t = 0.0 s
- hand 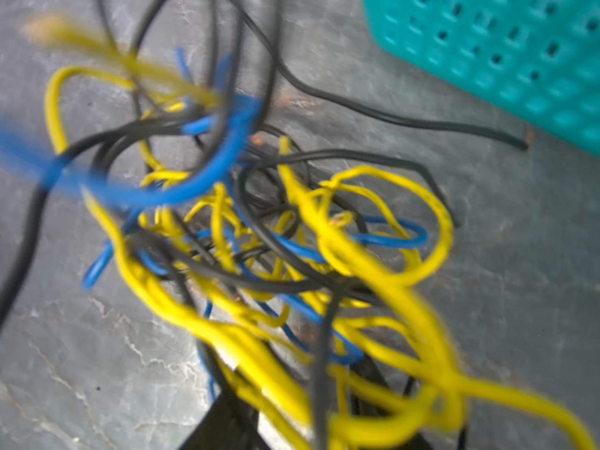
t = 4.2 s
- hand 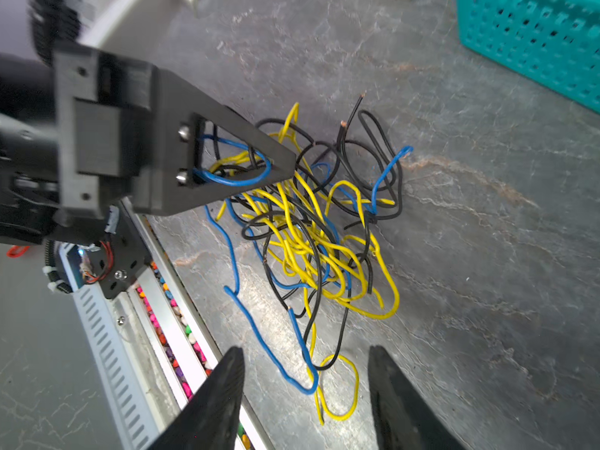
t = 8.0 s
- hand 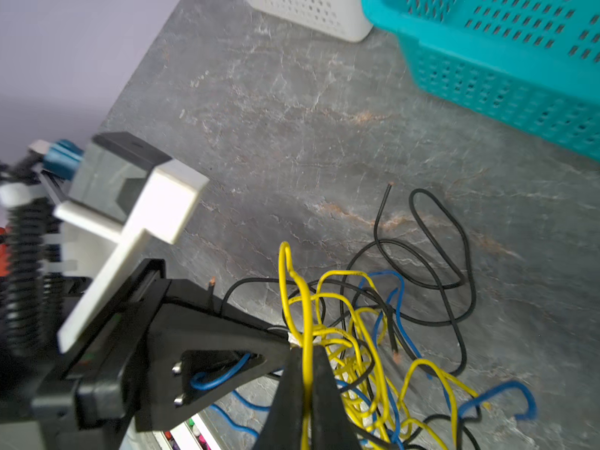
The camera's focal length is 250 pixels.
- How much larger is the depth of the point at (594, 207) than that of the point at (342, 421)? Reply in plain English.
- Along the optical axis, the point at (594, 207) is offset behind the point at (342, 421) by 12.8 centimeters.
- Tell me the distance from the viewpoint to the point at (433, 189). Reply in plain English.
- The z-distance from the camera to the point at (433, 189) is 23.2 centimeters.
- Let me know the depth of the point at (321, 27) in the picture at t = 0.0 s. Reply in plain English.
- The point at (321, 27) in the picture at t = 0.0 s sits 13.5 centimeters from the camera.
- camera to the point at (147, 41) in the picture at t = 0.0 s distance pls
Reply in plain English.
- The distance from the camera to the point at (147, 41) in the picture at t = 0.0 s is 15.8 centimeters.
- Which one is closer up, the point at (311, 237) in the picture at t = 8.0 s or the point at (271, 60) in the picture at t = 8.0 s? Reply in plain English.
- Checking the point at (311, 237) in the picture at t = 8.0 s against the point at (271, 60) in the picture at t = 8.0 s, the one with less depth is the point at (311, 237) in the picture at t = 8.0 s.
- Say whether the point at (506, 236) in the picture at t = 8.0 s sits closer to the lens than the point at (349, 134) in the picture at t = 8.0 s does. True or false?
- true
